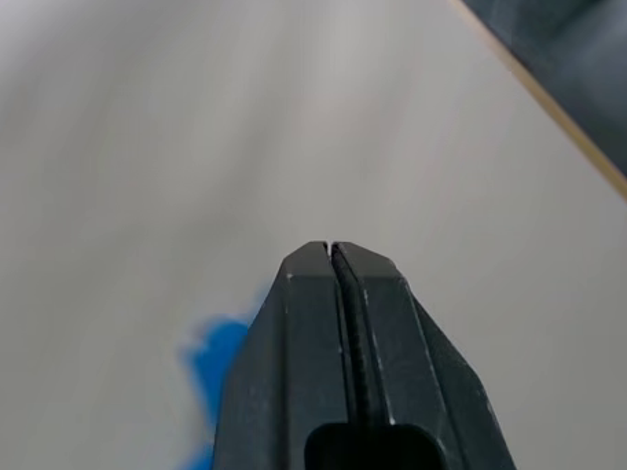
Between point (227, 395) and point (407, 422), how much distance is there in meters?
0.020

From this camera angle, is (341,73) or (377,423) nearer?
(377,423)

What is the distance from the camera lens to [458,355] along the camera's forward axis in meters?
0.069

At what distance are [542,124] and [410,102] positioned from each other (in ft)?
0.122

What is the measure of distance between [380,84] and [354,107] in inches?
0.47

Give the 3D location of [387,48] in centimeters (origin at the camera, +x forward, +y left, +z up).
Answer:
(17.6, -2.4, 6.1)

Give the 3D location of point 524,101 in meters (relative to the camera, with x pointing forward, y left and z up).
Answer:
(0.156, -0.060, 0.038)

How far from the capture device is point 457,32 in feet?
0.570

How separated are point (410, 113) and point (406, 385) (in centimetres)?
11.3

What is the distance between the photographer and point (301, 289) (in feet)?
0.240

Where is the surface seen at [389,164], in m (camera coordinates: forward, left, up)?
(0.152, -0.021, 0.020)

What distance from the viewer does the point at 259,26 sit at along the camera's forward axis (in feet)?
0.633

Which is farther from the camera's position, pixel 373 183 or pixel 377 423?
pixel 373 183

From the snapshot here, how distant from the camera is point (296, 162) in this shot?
158 mm

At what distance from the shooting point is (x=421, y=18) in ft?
0.590

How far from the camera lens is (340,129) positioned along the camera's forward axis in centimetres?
16.2

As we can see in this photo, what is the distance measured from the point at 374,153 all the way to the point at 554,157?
0.156 ft

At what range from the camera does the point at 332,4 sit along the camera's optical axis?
0.629 ft

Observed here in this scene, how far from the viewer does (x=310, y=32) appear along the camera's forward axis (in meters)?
0.187

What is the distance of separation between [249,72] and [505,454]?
0.498ft
